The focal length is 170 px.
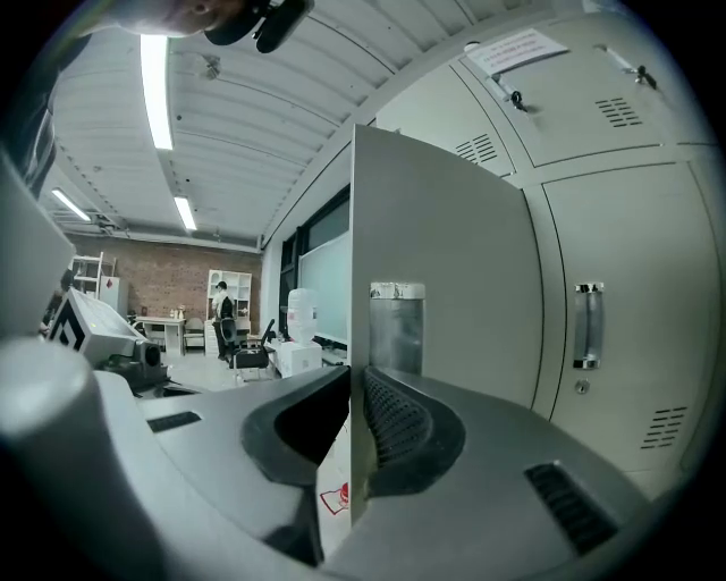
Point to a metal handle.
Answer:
(583, 326)

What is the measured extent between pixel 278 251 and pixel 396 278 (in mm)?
4050

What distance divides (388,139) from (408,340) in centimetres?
17.6

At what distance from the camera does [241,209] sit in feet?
8.89

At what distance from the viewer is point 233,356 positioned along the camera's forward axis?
5.923 ft

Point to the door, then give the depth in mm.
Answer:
[442, 227], 126 mm

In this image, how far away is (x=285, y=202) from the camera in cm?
262.2

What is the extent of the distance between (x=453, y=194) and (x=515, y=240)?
8.0 centimetres

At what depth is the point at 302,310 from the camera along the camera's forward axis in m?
1.41

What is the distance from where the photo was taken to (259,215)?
3010mm

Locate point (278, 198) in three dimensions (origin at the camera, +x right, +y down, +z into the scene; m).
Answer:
(-1.359, -1.447, 2.558)

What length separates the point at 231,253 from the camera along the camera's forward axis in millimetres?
3696

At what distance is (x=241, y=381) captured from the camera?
2.06 m

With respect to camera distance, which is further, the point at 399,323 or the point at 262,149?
the point at 262,149

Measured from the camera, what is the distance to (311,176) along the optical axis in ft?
6.24

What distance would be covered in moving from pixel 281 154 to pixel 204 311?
380.7 cm

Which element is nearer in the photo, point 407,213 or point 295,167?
point 407,213

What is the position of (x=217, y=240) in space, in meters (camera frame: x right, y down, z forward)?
(-3.406, -1.052, 3.355)

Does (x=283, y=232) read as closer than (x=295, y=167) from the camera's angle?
No
